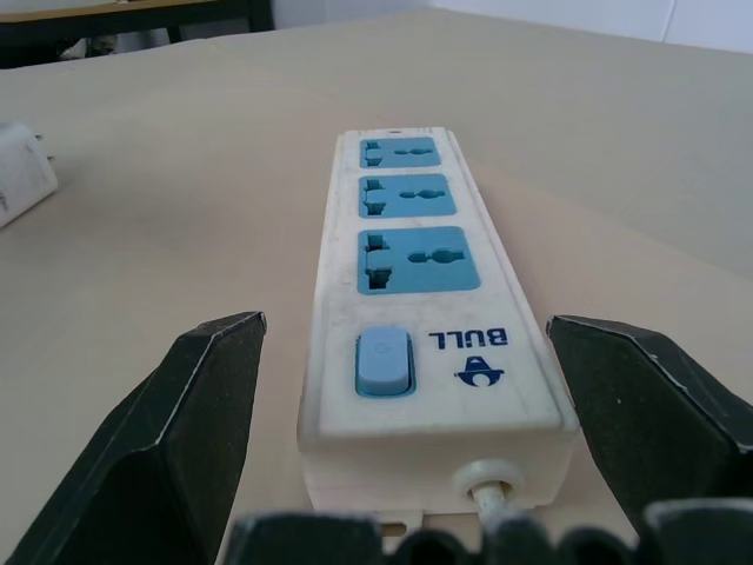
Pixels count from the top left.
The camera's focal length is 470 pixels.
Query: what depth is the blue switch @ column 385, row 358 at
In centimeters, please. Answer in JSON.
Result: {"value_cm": 10.1}
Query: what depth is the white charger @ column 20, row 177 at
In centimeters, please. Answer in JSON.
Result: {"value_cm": 24.5}
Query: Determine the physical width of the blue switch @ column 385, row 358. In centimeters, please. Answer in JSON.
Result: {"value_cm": 1.2}
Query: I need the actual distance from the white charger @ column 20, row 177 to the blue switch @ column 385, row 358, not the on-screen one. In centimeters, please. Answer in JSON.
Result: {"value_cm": 25.0}
